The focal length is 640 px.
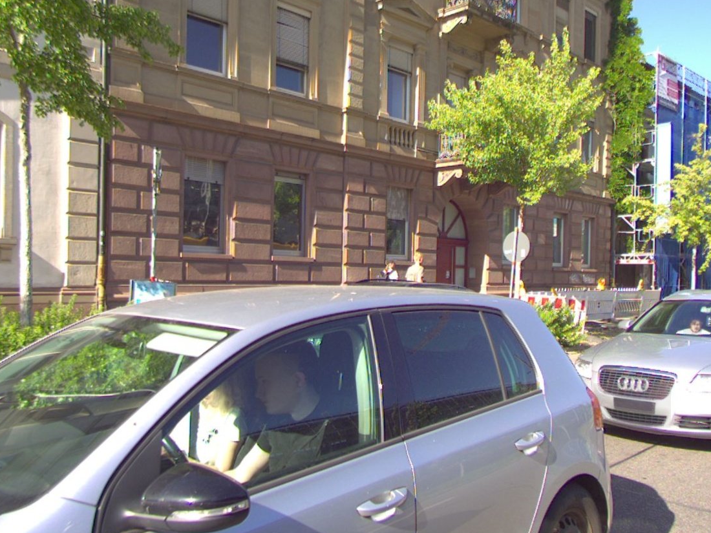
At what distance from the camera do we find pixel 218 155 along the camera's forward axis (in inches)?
525

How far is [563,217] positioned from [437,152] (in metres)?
7.96

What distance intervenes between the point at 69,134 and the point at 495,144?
8202 mm

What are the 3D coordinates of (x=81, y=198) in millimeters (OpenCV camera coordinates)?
(-4929, -1186, 11273)

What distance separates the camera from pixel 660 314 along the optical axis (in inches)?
312

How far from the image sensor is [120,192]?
38.5 feet

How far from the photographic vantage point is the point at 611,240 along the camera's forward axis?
2585 cm

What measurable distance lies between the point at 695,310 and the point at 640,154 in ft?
64.8

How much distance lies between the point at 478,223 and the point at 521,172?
6.27 metres

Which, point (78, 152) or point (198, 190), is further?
point (198, 190)

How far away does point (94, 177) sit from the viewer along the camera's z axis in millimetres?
11444

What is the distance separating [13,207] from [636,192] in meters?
19.3

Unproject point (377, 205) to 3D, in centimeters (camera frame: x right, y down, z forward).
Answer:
(54, -151, 1649)

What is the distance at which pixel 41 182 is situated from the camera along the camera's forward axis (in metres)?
10.9

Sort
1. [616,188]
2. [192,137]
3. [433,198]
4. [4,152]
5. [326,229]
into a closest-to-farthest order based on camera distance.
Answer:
1. [4,152]
2. [192,137]
3. [326,229]
4. [433,198]
5. [616,188]

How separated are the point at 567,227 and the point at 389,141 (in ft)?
32.9

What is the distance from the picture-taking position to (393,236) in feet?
59.9

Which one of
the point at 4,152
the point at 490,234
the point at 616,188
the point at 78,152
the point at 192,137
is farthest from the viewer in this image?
the point at 616,188

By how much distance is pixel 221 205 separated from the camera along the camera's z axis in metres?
13.6

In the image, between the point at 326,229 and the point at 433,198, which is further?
the point at 433,198

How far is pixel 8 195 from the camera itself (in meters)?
10.5

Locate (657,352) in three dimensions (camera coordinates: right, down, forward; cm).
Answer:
(283, 78, 624)
